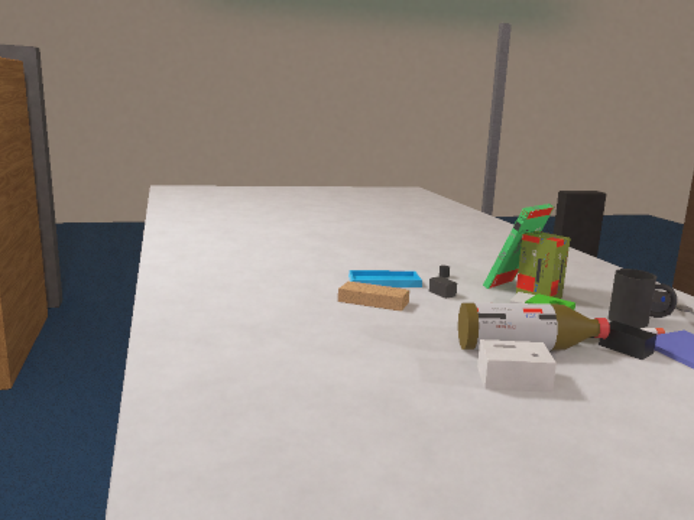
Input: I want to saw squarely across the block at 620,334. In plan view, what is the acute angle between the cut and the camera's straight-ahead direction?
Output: About 51 degrees
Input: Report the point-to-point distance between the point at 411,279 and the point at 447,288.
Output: About 11 cm
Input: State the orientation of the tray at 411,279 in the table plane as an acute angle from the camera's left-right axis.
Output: About 5 degrees
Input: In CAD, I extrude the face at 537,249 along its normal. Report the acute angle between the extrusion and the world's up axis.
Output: About 90 degrees
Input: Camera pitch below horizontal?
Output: About 15 degrees
